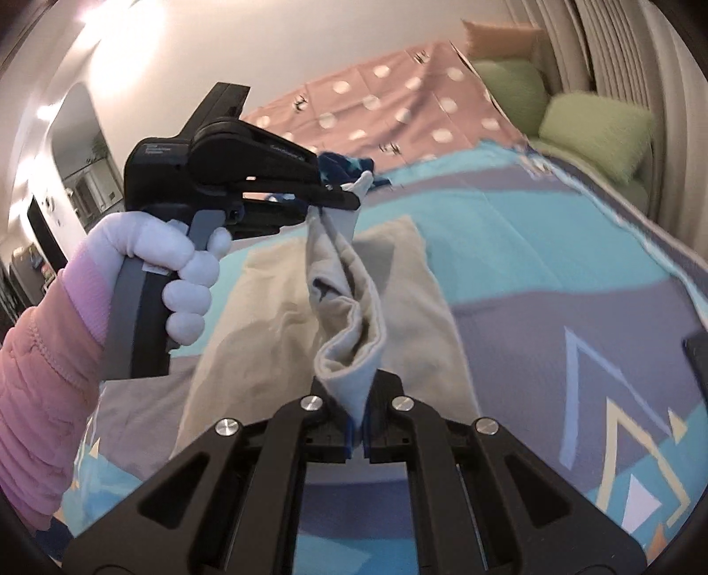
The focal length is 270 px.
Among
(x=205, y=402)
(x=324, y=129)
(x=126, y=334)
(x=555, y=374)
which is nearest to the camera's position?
(x=126, y=334)

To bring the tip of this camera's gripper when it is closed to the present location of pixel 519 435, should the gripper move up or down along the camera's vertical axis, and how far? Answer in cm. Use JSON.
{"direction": "down", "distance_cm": 5.1}

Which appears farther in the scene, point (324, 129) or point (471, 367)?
point (324, 129)

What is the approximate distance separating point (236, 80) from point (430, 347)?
5.063 feet

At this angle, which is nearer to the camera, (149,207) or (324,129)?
(149,207)

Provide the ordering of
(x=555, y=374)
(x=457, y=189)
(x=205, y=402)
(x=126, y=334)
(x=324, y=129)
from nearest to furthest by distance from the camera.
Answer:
(x=126, y=334)
(x=555, y=374)
(x=205, y=402)
(x=457, y=189)
(x=324, y=129)

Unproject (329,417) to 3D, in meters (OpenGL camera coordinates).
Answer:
(-0.008, -0.044, -0.080)

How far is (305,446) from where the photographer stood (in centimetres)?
6.8

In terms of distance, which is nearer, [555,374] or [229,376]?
[555,374]

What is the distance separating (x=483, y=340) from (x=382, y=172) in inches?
28.16

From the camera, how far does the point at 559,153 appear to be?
664 millimetres

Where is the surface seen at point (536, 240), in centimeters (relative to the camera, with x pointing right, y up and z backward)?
(21.4, 4.8, -26.6)

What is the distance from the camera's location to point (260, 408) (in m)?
0.165

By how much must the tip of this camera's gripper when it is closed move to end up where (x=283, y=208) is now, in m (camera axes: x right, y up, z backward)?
(-0.048, 0.085, -0.042)

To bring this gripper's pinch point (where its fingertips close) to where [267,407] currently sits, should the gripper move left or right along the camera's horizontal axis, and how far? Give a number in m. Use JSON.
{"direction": "left", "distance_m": 0.060}

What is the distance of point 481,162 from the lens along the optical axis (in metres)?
0.551

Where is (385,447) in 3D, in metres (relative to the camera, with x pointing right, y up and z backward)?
(0.009, -0.048, -0.068)

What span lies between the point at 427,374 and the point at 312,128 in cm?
114.2

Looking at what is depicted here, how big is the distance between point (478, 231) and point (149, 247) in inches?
12.25

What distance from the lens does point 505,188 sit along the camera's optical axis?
397 mm

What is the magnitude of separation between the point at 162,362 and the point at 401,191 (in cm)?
42.6

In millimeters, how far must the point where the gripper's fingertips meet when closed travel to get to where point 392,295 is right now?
90

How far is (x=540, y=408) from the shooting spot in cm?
12.3

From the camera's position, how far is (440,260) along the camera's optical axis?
0.263 metres

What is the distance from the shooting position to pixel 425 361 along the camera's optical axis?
0.158 metres

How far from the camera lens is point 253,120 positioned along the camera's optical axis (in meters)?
1.092

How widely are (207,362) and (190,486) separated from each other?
0.190 metres
